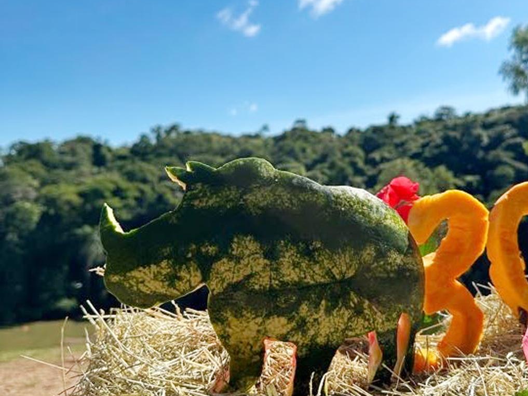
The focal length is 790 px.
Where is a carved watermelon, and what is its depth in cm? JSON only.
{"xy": [271, 261], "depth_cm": 70.1}
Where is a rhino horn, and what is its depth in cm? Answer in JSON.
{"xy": [110, 230], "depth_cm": 71.2}
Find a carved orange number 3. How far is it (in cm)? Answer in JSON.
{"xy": [449, 270], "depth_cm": 88.5}
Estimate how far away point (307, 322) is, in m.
0.715
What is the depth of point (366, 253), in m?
0.725
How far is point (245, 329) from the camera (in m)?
0.706
